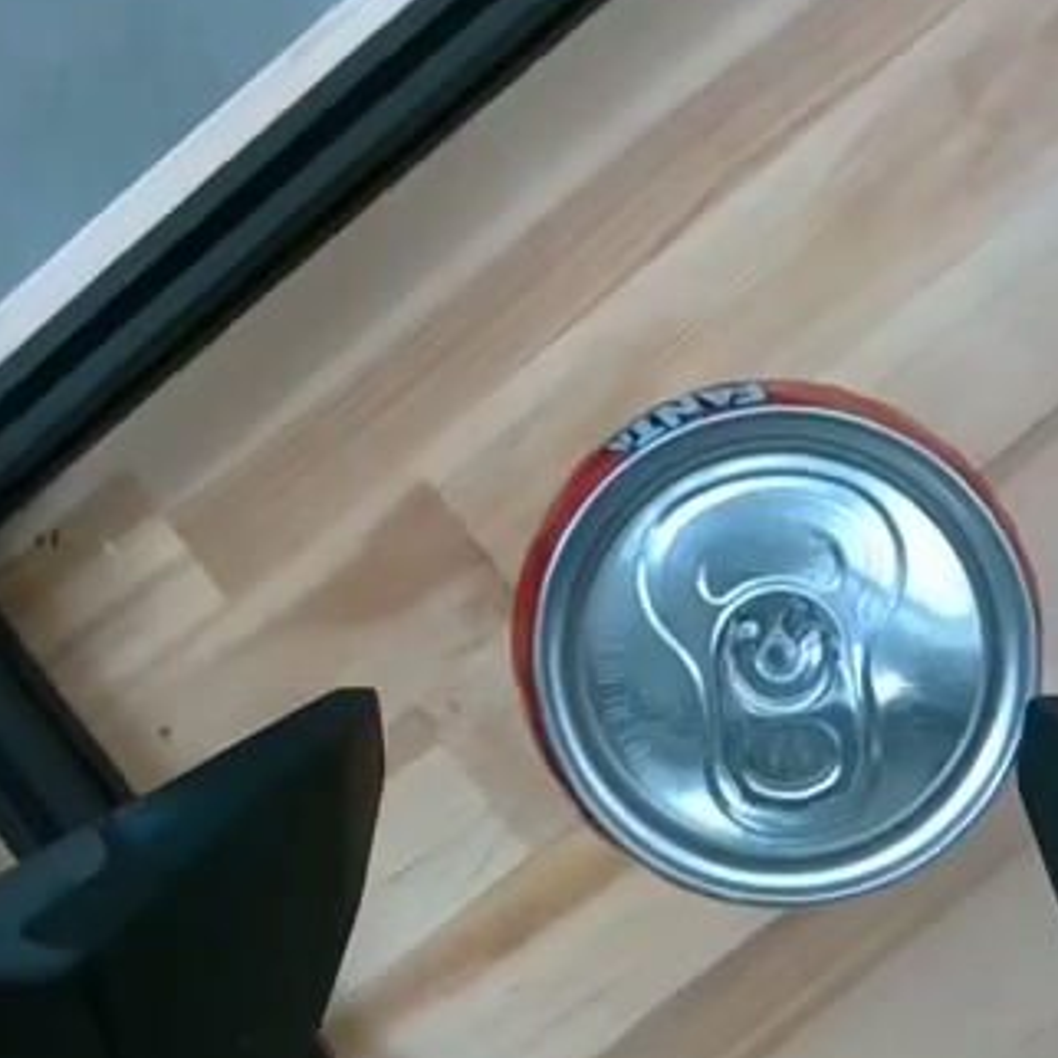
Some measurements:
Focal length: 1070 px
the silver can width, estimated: 56 mm
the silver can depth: 116 mm
